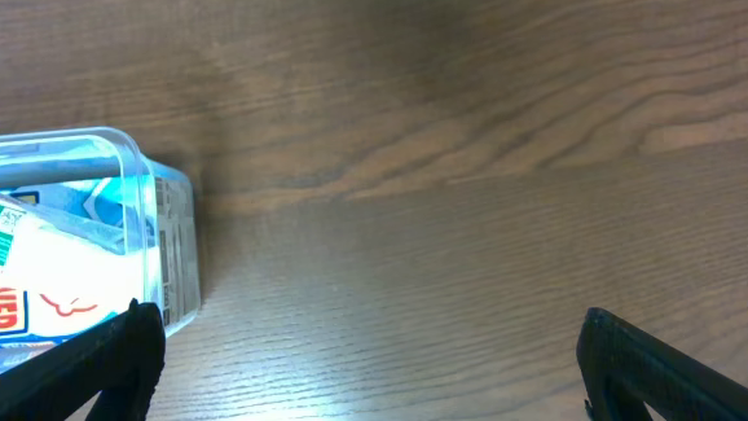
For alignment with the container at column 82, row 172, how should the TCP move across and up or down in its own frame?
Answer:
19.0 cm to the left, 3.4 cm down.
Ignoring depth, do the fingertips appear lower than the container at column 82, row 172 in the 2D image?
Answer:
Yes.
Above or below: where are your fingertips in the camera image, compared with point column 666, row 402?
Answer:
Above.
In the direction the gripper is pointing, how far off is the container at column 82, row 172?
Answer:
17.9 cm.
